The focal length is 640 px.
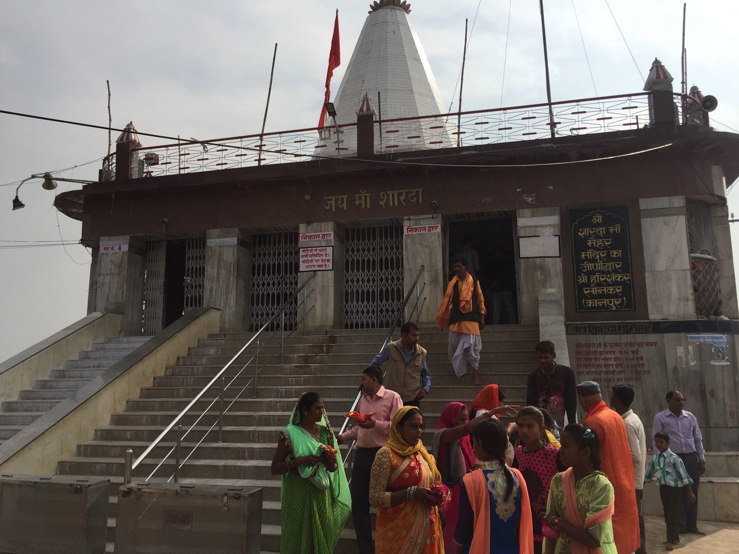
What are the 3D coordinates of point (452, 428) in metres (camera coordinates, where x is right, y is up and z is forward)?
(0.56, -1.02, 4.27)

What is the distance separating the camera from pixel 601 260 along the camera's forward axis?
1072 centimetres

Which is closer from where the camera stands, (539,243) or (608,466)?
(608,466)

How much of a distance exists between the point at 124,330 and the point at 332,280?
4.49 m

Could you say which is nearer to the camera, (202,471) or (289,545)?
(289,545)

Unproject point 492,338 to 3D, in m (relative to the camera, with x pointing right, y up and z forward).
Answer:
(1.87, -0.94, 9.66)

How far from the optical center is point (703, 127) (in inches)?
408

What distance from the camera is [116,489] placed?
21.7 feet

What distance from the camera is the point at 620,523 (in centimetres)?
393

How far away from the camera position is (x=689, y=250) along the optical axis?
10352mm

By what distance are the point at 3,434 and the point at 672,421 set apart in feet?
28.0

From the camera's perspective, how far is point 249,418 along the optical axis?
7691 mm

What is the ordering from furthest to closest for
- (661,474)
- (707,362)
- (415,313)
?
1. (415,313)
2. (707,362)
3. (661,474)

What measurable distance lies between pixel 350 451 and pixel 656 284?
21.5 ft

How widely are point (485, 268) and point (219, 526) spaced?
10.5 m

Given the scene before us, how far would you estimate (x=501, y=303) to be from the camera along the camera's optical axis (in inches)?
492

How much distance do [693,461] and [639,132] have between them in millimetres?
5806

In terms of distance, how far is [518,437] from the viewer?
450 centimetres

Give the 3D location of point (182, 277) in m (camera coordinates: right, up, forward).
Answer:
(-4.27, -0.01, 14.52)

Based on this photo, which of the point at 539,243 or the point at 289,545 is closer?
the point at 289,545

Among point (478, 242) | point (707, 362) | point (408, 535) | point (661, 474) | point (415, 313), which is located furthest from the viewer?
point (478, 242)

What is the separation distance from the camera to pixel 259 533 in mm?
4602

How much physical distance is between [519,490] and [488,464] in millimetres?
207
